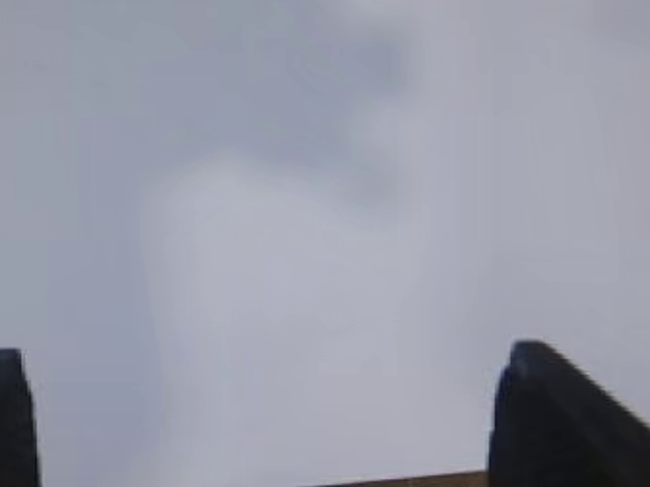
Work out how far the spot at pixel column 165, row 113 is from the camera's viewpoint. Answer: I'd estimate 279 millimetres.
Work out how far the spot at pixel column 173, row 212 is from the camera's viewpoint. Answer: I'd estimate 283 millimetres.
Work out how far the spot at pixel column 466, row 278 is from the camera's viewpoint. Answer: I'd estimate 291 millimetres.
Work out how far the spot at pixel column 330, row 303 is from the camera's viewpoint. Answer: I'd estimate 290 millimetres.
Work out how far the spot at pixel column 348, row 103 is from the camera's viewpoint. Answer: I'd estimate 282 millimetres.
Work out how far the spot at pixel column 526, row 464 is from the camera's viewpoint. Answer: I'd estimate 110 millimetres.
